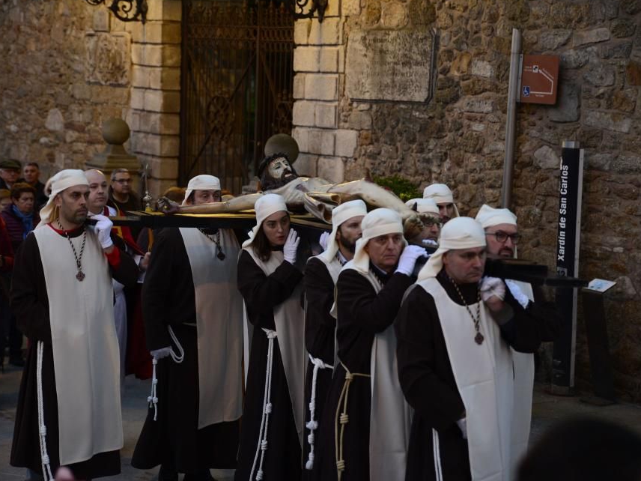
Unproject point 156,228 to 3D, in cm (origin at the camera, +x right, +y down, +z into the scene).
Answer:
(-97, -7, 680)

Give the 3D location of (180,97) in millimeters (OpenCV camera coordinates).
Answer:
(-1693, -1729, 13790)

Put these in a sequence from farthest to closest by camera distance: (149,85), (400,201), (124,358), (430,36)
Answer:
(149,85), (430,36), (124,358), (400,201)

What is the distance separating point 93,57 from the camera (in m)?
14.9

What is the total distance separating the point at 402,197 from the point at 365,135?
1441mm

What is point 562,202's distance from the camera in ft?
28.9

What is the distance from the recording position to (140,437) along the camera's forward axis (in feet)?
22.1

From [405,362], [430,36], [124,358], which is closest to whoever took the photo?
[405,362]

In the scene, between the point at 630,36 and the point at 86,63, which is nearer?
the point at 630,36

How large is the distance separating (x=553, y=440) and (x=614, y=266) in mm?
6919

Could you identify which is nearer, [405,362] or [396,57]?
[405,362]

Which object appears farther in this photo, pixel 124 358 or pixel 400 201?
pixel 124 358

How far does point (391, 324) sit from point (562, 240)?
392 centimetres

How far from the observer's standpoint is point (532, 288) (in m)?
5.62

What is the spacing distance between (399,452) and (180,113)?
9.16m

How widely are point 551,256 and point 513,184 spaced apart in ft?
2.23

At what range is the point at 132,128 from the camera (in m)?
14.4

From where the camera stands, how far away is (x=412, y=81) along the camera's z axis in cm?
1028

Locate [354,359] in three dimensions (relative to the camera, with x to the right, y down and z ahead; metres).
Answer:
(0.16, 0.56, 5.35)

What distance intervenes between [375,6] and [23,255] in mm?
5575

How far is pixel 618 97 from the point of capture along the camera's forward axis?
8.55m

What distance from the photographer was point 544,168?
30.0 ft

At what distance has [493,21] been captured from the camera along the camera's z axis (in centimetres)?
950
